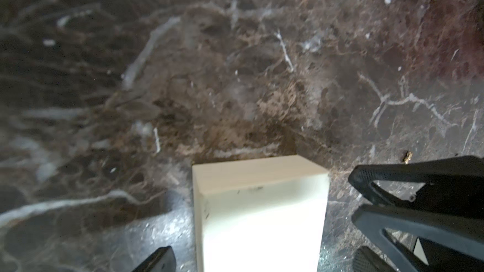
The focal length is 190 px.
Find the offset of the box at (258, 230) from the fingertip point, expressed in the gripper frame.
0.2 centimeters to the left, then 0.6 centimeters up, then 1.0 centimeters forward
